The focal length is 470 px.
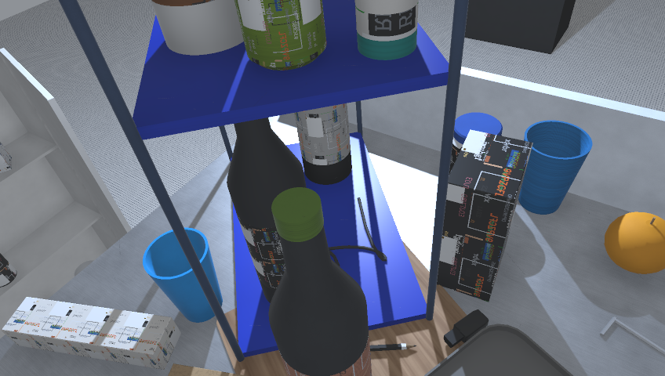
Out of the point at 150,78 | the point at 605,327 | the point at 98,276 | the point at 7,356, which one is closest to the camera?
the point at 150,78

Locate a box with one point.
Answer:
(480,211)

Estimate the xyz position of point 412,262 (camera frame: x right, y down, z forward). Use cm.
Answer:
(10.4, 9.7, 61.0)

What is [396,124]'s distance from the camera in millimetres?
833

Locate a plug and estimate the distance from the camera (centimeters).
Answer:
[466, 328], 51.8 centimeters

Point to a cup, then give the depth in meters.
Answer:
(185, 284), 0.509 meters

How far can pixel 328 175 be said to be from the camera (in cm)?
70.2

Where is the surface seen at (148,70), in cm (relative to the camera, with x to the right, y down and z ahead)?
(-14.3, -9.1, 36.5)

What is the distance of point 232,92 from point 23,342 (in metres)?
0.460

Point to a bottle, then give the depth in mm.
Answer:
(315, 297), 316 mm

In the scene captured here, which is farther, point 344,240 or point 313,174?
point 313,174

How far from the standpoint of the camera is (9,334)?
55.3 centimetres

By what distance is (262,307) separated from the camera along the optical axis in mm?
568

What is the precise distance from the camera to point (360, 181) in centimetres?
71.3

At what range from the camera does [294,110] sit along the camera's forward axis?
0.323 meters

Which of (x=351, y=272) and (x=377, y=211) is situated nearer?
(x=351, y=272)

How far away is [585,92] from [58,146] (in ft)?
7.910

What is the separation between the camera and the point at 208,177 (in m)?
0.772

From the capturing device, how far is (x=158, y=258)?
1.780 ft

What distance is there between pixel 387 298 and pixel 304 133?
254mm

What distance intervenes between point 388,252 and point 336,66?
1.072 ft
